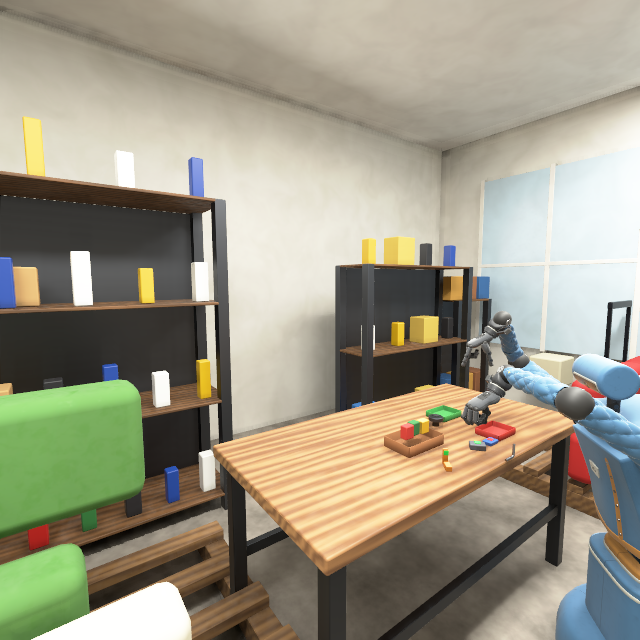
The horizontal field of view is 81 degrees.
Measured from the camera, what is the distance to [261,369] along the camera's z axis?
145.36 inches

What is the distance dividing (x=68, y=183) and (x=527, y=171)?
4372mm

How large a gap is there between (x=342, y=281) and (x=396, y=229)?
70.53 inches

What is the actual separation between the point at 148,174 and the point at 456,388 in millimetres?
2808

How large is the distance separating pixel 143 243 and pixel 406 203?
3.35 metres

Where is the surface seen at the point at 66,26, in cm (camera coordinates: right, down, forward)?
(-173.1, -200.4, 253.5)

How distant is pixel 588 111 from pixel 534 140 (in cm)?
51.5

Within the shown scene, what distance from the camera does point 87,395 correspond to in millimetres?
1295

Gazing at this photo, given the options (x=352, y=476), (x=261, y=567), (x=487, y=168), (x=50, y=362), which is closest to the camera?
(x=352, y=476)

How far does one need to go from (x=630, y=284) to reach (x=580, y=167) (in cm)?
125.0

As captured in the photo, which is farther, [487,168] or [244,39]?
[487,168]

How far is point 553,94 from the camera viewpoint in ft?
11.46

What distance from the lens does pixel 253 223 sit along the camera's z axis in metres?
3.52

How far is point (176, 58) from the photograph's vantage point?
9.527 feet

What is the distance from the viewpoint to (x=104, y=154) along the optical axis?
2773mm

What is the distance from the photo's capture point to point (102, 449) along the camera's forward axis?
1311mm

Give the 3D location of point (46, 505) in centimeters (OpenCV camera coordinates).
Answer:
(-90.4, 61.3, 122.8)

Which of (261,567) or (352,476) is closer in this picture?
(352,476)

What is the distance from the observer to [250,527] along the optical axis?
87.41 inches

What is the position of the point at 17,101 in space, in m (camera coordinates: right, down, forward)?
(-2.006, -1.449, 2.463)

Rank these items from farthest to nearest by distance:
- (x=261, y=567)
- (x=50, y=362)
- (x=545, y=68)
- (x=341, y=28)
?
(x=545, y=68) > (x=341, y=28) > (x=50, y=362) > (x=261, y=567)

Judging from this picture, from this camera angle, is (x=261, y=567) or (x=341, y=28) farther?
(x=341, y=28)

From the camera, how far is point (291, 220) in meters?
3.75
